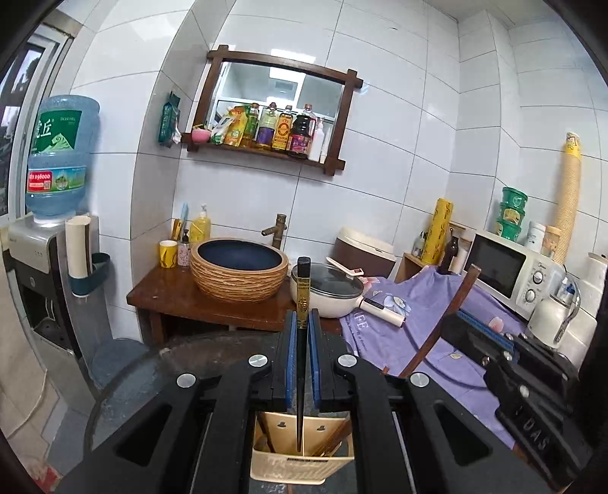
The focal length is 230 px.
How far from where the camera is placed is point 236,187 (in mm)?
1031

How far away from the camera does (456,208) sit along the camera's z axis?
3.618ft

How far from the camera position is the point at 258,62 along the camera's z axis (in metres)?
0.799

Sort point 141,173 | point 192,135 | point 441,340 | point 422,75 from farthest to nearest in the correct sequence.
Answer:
1. point 422,75
2. point 192,135
3. point 441,340
4. point 141,173

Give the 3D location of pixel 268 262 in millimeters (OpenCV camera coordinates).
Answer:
(-151, 30, 980)

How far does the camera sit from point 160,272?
85.8 centimetres

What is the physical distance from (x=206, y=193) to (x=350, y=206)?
2.337 feet

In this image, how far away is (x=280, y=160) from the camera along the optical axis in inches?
40.30

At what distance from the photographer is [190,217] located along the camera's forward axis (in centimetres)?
103.2

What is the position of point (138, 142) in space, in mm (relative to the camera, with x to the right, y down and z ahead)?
(-532, -365, 545)

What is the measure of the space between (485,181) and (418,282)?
0.659 metres

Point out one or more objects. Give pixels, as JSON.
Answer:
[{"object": "cream plastic utensil basket", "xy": [300, 465]}, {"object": "black gold-banded chopstick", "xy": [302, 292]}]

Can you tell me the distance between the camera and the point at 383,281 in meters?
0.966

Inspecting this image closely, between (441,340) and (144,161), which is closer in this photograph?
(144,161)

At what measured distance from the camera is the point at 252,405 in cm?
6.5

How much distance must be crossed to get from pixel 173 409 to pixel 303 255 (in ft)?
3.746

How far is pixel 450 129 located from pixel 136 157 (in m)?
1.598

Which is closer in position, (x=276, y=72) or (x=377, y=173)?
(x=276, y=72)
